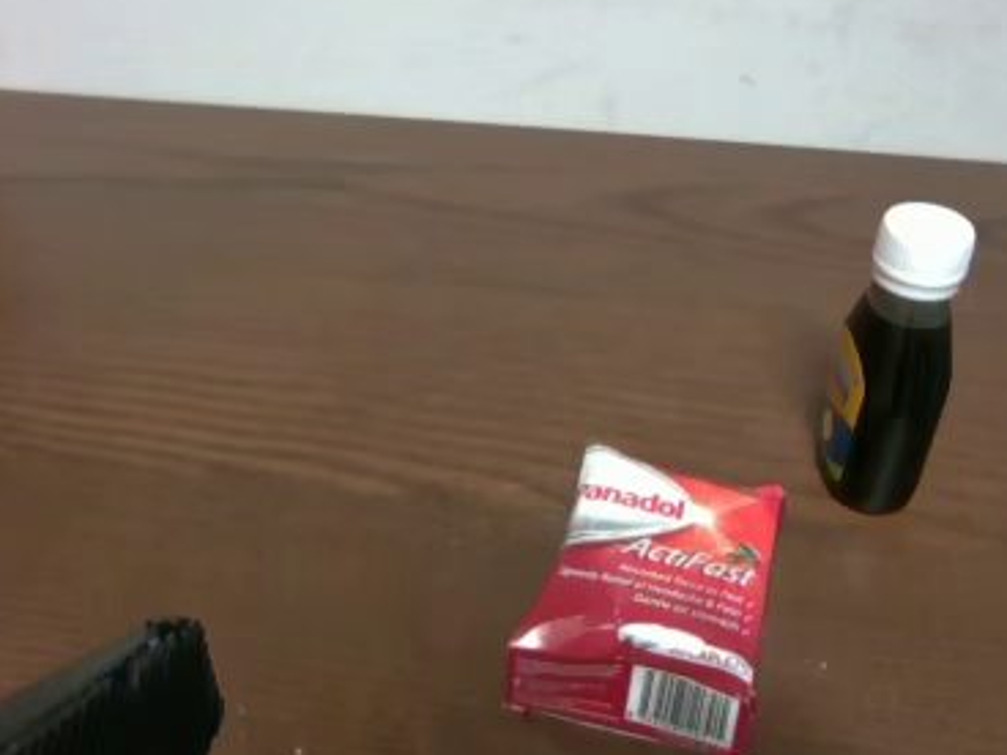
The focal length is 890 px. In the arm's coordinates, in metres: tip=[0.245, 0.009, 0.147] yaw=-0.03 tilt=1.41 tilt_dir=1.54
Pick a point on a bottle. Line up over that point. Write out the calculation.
Bottle: at (896, 351)
Where the gripper would land: below the image
Error right in the image ≈ 0.096 m
Error up in the image ≈ 0.175 m
Image right, in the arm's axes = (cos(yaw), sin(yaw)) = (cos(-0.03), sin(-0.03)) = (1.000, -0.030)
Image up, in the arm's axes = (-sin(yaw), cos(yaw)) = (0.030, 1.000)
Move = error right · image right + error up · image up = 0.096 · (1.000, -0.030) + 0.175 · (0.030, 1.000) = (0.101, 0.172) m
Target = tip + move = (0.245, 0.009) + (0.101, 0.172) = (0.346, 0.181) m
Distance to move = √(0.101² + 0.172²) = 0.199 m
Lined up before moving (within 0.02 m)? 0.199 ≥ 0.02, so no
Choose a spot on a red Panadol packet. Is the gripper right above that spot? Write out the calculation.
Red Panadol packet: at (636, 646)
Where the gripper would land: below the image
Error right in the image ≈ 0.013 m
Error up in the image ≈ 0.090 m
Image right, in the arm's axes = (cos(yaw), sin(yaw)) = (cos(-0.03), sin(-0.03)) = (1.000, -0.030)
Image up, in the arm's axes = (-sin(yaw), cos(yaw)) = (0.030, 1.000)
Move = error right · image right + error up · image up = 0.013 · (1.000, -0.030) + 0.090 · (0.030, 1.000) = (0.016, 0.090) m
Target = tip + move = (0.245, 0.009) + (0.016, 0.090) = (0.261, 0.099) m
Distance to move = √(0.016² + 0.090²) = 0.091 m
Lined up (within 0.02 m)? 0.091 ≥ 0.02, so no
